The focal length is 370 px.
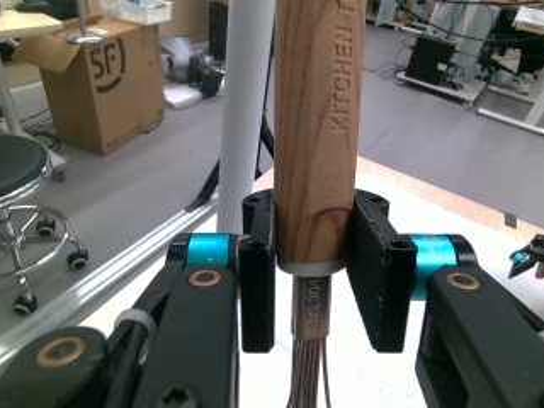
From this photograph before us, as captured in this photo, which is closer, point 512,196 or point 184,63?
point 512,196

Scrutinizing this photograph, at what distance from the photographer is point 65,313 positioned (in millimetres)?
1117

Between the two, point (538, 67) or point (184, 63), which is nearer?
point (184, 63)

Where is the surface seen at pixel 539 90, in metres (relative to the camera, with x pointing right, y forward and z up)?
(2.064, 2.788, 0.871)

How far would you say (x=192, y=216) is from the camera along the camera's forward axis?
1519mm

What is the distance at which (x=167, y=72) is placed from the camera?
7.707 ft

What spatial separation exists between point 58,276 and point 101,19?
1.187m

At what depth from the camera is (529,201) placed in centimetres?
190.7

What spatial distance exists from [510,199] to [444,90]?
1371 mm

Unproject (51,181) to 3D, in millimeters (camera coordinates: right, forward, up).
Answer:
(-950, 1599, 99)

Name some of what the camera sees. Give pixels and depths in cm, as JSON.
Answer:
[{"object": "handle", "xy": [317, 128], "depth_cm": 7.9}]

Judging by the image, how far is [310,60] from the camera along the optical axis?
0.078 meters

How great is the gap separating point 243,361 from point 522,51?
151.62 inches

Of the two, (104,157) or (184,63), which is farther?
(184,63)

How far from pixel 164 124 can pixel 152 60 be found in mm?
372

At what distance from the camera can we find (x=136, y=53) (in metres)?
1.728

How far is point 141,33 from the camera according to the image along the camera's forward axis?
1714 millimetres

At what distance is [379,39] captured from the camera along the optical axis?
158.05 inches
